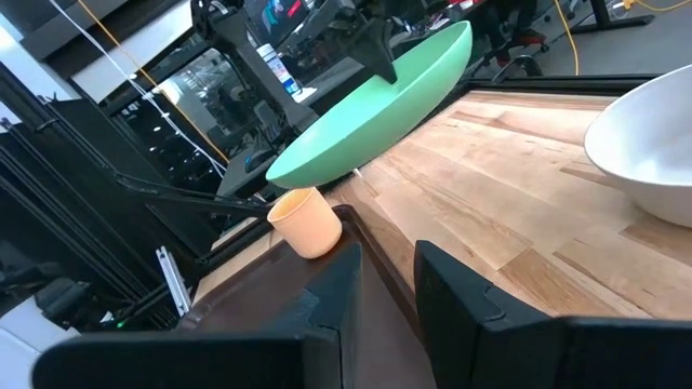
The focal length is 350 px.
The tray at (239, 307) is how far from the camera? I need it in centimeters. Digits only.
55.5

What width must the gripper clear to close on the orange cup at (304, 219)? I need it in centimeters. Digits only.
8.4

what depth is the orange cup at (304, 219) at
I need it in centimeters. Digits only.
50.3

